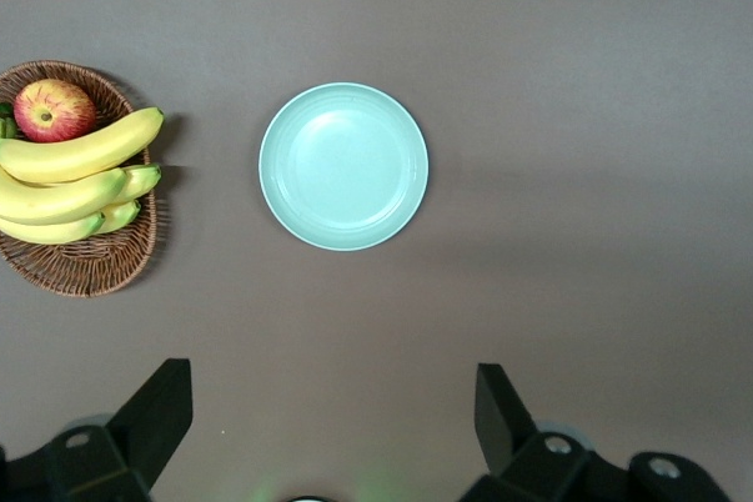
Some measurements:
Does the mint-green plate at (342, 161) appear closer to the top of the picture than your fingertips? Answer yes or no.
yes
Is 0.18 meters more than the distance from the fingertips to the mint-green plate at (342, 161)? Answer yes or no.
no
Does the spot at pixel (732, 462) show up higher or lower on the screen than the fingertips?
lower
